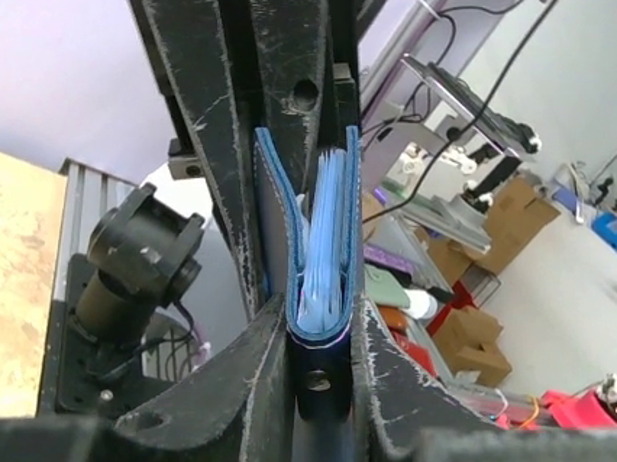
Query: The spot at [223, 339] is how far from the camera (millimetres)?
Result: 639
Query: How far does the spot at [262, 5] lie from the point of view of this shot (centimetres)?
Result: 16.2
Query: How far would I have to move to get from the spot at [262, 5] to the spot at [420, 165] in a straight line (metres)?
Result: 1.333
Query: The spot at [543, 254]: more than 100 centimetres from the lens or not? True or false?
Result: true
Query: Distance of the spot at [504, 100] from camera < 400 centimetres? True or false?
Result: true
